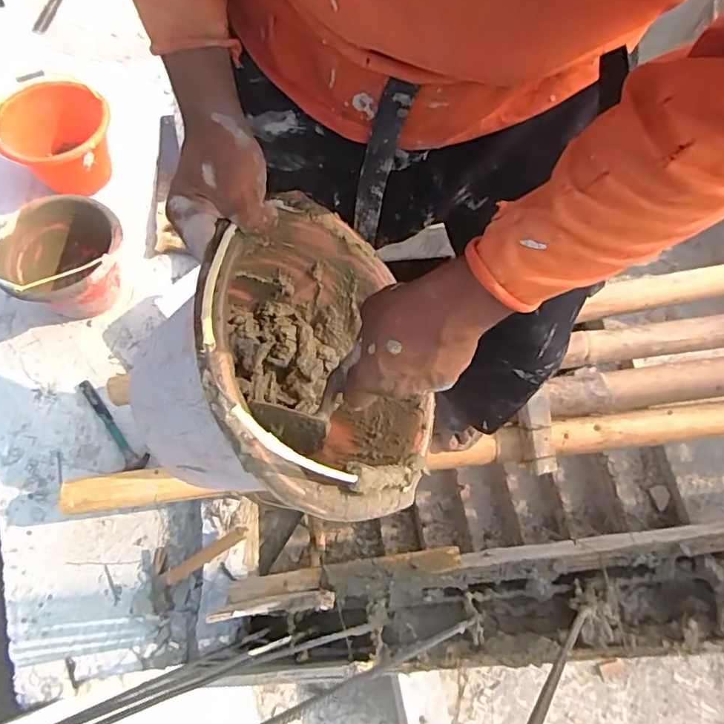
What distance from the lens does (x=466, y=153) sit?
1.572 feet

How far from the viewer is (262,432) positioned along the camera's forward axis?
31.2 centimetres

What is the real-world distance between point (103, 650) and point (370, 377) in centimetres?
105.0

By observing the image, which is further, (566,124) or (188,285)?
(188,285)

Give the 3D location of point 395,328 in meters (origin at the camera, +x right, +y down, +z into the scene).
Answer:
(0.022, -0.023, 0.364)

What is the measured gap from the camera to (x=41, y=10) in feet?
5.642

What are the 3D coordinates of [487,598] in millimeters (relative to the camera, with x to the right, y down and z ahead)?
(188, 353, 797)

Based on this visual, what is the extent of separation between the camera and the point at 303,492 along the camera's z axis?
369mm

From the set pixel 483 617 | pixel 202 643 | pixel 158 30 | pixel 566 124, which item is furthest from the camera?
pixel 202 643

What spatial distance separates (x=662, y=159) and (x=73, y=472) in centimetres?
127.6

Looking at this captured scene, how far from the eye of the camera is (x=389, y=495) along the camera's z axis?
441 mm

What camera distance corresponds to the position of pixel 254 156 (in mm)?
360

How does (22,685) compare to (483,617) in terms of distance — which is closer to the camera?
(483,617)

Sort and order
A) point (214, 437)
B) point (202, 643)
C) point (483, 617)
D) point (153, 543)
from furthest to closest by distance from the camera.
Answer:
point (153, 543) > point (202, 643) > point (483, 617) > point (214, 437)

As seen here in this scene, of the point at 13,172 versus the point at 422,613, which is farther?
the point at 13,172

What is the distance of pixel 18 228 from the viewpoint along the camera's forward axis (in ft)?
3.915

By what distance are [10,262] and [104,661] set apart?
89.0 cm

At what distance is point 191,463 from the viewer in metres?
0.446

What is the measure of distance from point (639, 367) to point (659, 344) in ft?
0.213

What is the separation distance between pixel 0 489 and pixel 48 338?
369 mm

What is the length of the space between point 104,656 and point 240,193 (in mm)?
1106

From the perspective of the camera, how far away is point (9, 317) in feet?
4.295

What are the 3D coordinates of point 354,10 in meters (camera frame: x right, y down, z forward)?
(-0.004, -0.197, 0.297)
